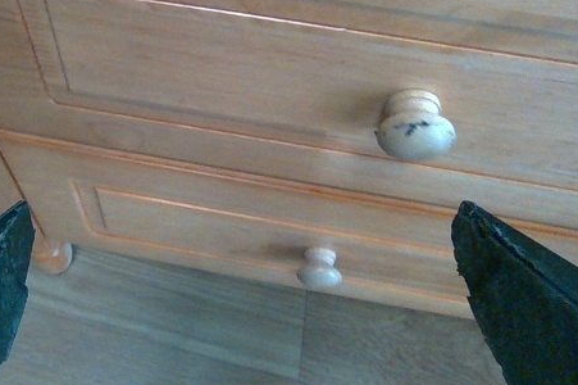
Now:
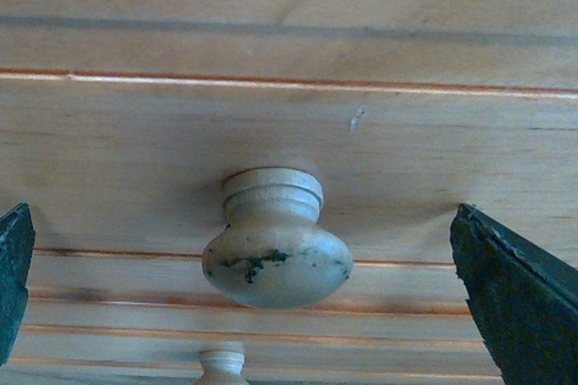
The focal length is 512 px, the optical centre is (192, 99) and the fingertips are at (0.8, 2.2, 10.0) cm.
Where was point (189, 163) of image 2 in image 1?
[378, 82]
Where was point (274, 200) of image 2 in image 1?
[418, 104]
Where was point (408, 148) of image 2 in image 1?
[489, 85]
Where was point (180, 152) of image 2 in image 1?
[376, 75]
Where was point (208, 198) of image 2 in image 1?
[376, 105]
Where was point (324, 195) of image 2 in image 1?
[440, 110]
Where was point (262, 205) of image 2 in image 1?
[411, 105]
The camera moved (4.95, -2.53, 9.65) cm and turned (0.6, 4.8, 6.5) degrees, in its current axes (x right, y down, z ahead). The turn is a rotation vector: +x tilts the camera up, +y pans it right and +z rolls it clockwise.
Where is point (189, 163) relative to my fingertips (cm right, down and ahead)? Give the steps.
In image 1: (378, 82)
Lens distortion: small
Corrected for the turn = (378, 82) rotated by (-0.6, -4.8, -6.5) degrees = (328, 70)
Shift in x = 328 - 189 = 139 px
Pixels from centre = 328 - 192 = 136 px
Depth = (focal length × move right - pixels from centre × move ahead) / shift = (512 × 4.95 - 136 × 9.65) / 139 = (2534.4 - 1312.4) / 139 = 1222 / 139 = 8.8 cm
Right of the camera = (x - centre x) × depth / focal length = (189 - 192) × 8.8 / 512 = -0.1 cm
Down from the camera = (y - centre y) × depth / focal length = (163 - 99) × 8.8 / 512 = 1.1 cm
Offset = (right, down, depth) - fingertips = (-0.1, 1.1, 8.8) - (0.8, 2.2, 10.0) = (-0.9, -1.1, -1.2) cm
Would the fingertips close on that exact spot? maybe
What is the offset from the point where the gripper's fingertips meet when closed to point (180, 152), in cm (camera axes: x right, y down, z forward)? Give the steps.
In image 1: (376, 75)
Lens distortion: small
Corrected for the turn = (376, 75) rotated by (-0.6, -4.8, -6.5) degrees = (325, 63)
Shift in x = 325 - 180 = 145 px
Pixels from centre = 325 - 192 = 133 px
Depth = (focal length × move right - pixels from centre × move ahead) / shift = (512 × 4.95 - 133 × 9.65) / 145 = (2534.4 - 1283.45) / 145 = 1250.95 / 145 = 8.6 cm
Right of the camera = (x - centre x) × depth / focal length = (180 - 192) × 8.6 / 512 = -0.2 cm
Down from the camera = (y - centre y) × depth / focal length = (152 - 99) × 8.6 / 512 = 0.9 cm
Offset = (right, down, depth) - fingertips = (-0.2, 0.9, 8.6) - (0.8, 2.2, 10.0) = (-1.0, -1.3, -1.4) cm
Would the fingertips close on that exact spot? no
